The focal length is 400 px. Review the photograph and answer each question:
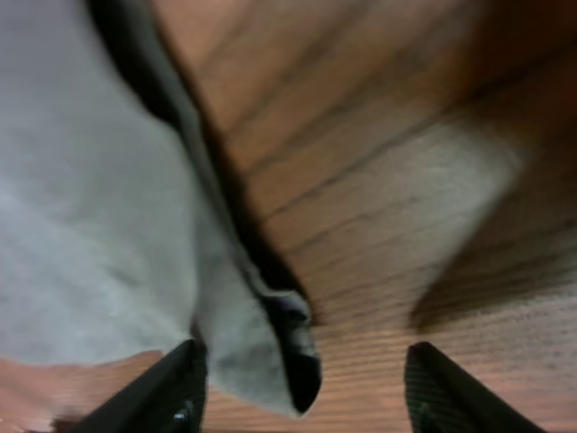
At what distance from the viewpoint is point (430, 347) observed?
0.279 ft

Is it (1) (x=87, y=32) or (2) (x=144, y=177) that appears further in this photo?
(2) (x=144, y=177)

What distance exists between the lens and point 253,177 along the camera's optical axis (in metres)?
0.077

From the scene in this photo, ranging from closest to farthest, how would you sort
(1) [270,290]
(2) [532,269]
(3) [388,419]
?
(2) [532,269], (1) [270,290], (3) [388,419]

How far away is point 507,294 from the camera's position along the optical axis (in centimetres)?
7.8

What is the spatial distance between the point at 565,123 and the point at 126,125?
68 millimetres

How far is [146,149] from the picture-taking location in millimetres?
75

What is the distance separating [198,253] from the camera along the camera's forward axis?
0.307ft

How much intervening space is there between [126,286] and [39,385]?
30.4 cm

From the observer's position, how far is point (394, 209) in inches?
2.81

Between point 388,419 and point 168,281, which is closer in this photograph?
point 168,281

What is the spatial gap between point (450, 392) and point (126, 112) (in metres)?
0.073

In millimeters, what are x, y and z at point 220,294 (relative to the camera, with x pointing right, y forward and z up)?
(-17, 101, -19)

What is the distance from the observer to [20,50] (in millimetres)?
66

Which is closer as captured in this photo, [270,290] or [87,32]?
[87,32]

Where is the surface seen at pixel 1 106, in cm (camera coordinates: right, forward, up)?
(-5.4, 7.8, 2.1)

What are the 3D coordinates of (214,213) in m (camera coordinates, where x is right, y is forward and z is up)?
(-0.015, 0.083, 0.001)

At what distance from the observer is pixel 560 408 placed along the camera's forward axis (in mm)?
103

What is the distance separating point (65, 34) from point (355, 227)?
5.7 cm

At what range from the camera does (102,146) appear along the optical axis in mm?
78

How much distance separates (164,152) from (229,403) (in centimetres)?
16.3

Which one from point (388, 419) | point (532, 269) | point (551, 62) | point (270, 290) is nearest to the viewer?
point (551, 62)
